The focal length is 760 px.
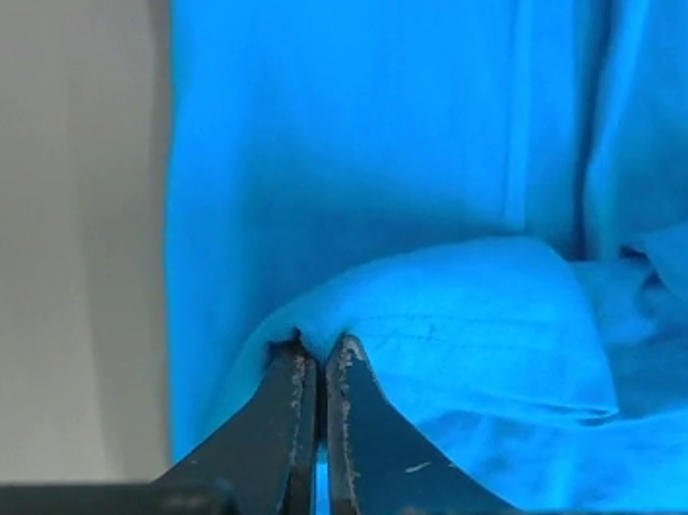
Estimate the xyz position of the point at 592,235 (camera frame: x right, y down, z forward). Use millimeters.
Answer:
(74, -7, 229)

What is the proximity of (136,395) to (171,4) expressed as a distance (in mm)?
102

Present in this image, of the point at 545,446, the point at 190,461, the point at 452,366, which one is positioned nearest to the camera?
the point at 190,461

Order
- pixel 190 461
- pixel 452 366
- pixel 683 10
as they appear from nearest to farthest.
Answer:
pixel 190 461
pixel 452 366
pixel 683 10

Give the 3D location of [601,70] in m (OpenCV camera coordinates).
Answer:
(0.075, -0.055, 0.223)

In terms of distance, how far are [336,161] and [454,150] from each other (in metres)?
0.034

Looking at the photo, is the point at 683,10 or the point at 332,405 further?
the point at 683,10

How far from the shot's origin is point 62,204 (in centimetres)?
18.8

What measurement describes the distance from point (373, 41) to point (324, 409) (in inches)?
4.59

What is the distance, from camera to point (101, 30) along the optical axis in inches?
7.21

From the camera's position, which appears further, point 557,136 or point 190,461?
point 557,136

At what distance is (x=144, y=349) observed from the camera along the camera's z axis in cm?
20.2

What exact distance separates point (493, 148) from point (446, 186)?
0.017 m

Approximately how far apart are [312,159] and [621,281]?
9.3 centimetres

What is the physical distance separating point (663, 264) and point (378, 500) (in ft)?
0.523

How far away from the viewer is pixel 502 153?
8.38 inches

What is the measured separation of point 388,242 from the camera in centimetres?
20.9

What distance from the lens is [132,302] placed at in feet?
0.652

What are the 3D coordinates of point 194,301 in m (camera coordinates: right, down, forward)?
(-0.038, 0.011, 0.192)

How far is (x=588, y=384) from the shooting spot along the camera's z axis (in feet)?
0.650

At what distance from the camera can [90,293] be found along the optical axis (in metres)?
0.194

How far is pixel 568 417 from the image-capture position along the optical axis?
200mm

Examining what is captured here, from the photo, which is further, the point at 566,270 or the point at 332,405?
the point at 566,270
